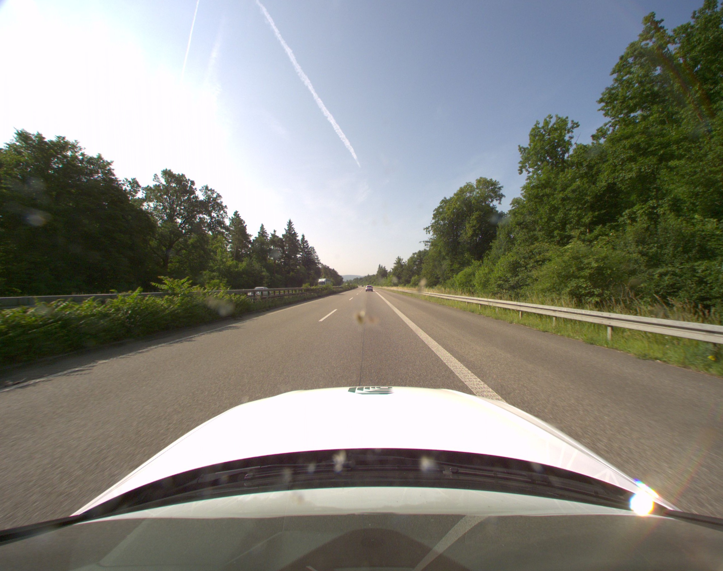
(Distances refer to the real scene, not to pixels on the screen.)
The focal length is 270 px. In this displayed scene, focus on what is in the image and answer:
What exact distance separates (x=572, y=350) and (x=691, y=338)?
182 centimetres

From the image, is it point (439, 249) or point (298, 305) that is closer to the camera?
point (298, 305)

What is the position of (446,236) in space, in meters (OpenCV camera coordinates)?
(18.13, -10.68, 61.15)

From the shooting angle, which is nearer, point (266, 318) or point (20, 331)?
point (20, 331)

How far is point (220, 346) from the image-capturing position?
693 centimetres

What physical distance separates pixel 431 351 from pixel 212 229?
55616mm

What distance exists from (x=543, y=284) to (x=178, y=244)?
50.9 m

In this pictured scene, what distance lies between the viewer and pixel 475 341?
7.05 m

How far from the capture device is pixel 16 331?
530 cm

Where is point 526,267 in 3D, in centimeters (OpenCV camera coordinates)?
(1760, -175, 2976)

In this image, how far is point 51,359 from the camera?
5633 mm

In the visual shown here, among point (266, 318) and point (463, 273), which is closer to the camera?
point (266, 318)

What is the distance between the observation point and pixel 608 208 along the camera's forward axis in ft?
168

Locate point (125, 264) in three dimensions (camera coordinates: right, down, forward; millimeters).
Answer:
(-31681, -2563, 35625)

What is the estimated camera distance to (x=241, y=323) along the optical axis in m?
11.3

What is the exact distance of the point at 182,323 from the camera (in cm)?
972

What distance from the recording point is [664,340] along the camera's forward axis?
18.1ft

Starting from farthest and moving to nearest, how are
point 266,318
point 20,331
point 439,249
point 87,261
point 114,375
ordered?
1. point 439,249
2. point 87,261
3. point 266,318
4. point 20,331
5. point 114,375

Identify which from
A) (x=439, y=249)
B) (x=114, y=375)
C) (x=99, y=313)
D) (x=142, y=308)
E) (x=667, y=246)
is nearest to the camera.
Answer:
(x=114, y=375)

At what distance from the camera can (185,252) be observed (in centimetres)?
5507

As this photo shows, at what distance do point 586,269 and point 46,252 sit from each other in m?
48.9

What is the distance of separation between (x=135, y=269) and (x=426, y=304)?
4124 centimetres

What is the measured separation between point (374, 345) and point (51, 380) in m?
5.84
